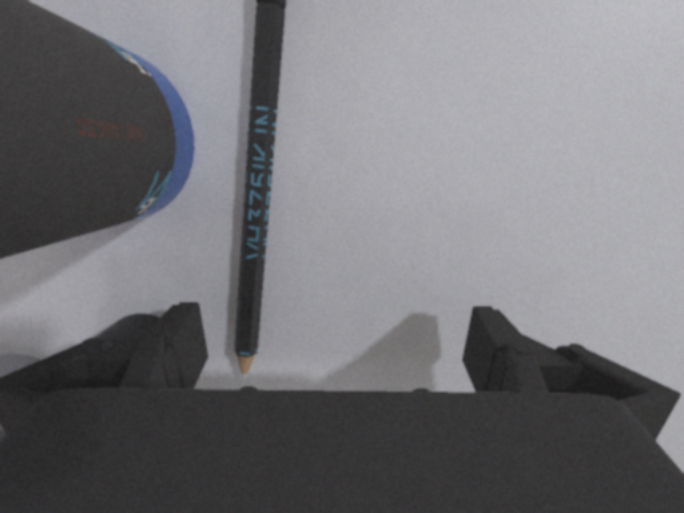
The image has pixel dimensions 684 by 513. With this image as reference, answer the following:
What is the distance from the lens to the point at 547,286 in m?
0.141

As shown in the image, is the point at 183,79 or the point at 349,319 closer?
the point at 183,79

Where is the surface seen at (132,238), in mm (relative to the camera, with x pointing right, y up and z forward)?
(-77, 7, 139)

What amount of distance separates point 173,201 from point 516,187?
0.122 m

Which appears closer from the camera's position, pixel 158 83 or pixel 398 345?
pixel 158 83

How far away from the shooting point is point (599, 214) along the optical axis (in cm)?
13.4

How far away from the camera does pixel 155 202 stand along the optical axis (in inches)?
4.74

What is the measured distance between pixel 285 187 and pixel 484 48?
0.261 ft

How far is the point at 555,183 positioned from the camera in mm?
132

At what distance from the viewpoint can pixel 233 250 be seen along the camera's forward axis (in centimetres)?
13.9

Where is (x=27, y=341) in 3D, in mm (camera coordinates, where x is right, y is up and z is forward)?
(-125, -34, 150)

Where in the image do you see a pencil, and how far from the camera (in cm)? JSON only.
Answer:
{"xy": [258, 175], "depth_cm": 12.4}

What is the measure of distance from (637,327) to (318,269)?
0.411 ft

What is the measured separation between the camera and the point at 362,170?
13.2cm

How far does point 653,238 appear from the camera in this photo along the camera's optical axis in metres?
0.136

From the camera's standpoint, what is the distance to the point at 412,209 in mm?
135

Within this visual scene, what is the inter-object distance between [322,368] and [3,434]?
0.460ft
